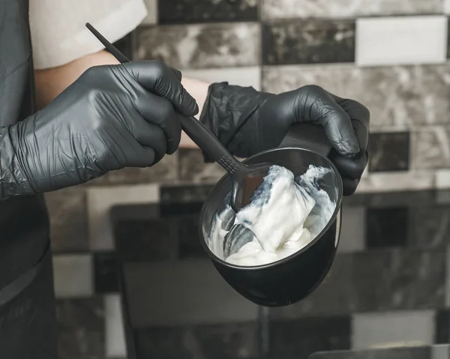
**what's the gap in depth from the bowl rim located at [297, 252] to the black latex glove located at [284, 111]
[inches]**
approximately 5.8 inches

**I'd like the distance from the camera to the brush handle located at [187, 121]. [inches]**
approximately 31.5 inches

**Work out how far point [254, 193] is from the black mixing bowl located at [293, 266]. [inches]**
approximately 3.6 inches

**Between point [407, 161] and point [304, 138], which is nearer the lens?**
point [304, 138]

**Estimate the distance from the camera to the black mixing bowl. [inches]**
approximately 29.9 inches

